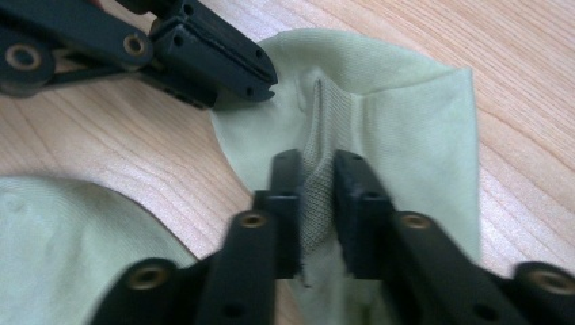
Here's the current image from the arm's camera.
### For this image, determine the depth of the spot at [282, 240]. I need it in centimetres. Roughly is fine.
approx. 7 centimetres

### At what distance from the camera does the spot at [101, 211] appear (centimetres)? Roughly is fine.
approx. 11 centimetres

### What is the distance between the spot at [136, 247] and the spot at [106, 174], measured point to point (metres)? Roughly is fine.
approx. 0.04 metres

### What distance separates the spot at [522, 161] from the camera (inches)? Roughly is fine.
approx. 5 inches

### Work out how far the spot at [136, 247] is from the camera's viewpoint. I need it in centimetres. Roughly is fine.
approx. 10 centimetres

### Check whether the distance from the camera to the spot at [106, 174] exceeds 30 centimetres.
nope

